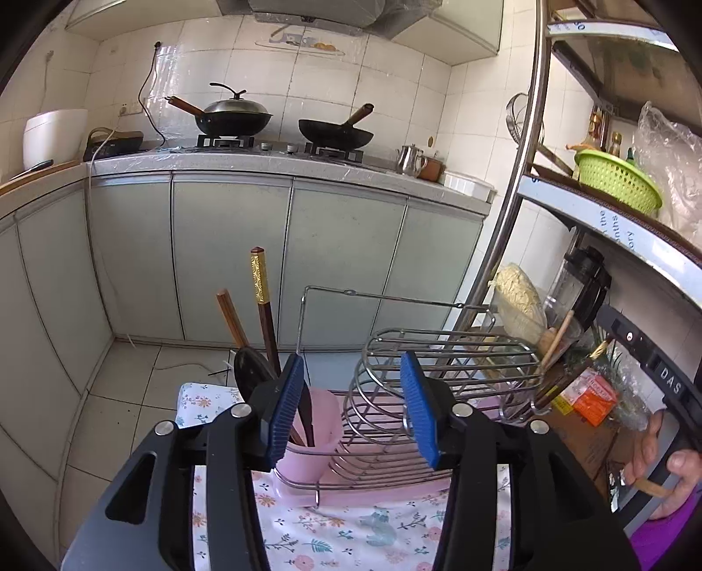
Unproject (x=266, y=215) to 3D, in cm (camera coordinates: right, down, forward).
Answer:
(-26.3, -23.0, 79.4)

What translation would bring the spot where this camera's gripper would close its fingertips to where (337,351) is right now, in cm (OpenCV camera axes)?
(-6.1, 24.2, 106.2)

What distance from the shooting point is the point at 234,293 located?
898 millimetres

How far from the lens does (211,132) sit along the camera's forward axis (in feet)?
2.604

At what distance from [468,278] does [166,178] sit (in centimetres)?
121.8

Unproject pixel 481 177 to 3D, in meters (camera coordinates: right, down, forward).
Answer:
(0.573, -0.493, 1.015)

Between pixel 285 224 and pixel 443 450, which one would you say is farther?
pixel 285 224

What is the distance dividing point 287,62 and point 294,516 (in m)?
1.550

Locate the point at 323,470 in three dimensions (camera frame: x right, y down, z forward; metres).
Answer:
(-0.027, 0.179, 0.224)

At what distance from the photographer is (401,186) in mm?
848

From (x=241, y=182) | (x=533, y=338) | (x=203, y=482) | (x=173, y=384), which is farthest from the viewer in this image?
(x=173, y=384)

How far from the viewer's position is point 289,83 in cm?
100.1

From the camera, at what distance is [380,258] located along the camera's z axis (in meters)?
0.980

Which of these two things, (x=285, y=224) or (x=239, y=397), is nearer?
(x=239, y=397)

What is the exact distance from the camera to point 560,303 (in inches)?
20.76

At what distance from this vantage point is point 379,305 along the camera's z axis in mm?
1093

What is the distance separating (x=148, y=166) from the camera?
0.588m

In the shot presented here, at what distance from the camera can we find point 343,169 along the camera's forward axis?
2.538 ft

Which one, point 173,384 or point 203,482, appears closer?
point 203,482

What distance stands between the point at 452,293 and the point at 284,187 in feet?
2.756

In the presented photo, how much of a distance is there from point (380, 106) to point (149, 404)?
1676 millimetres

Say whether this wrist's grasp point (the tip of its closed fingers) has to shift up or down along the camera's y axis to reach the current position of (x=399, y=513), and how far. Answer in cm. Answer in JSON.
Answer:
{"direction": "down", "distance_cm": 24.5}

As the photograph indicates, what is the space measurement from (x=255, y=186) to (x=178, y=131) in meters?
0.761

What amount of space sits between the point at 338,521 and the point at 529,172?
63.1 centimetres

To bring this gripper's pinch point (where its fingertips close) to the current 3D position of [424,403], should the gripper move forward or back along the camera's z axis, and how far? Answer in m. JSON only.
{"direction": "back", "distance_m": 0.048}

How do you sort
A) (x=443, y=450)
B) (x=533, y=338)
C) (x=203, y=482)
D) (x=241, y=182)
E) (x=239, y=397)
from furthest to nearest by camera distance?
1. (x=241, y=182)
2. (x=533, y=338)
3. (x=239, y=397)
4. (x=203, y=482)
5. (x=443, y=450)

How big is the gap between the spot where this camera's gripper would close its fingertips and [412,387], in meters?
0.039
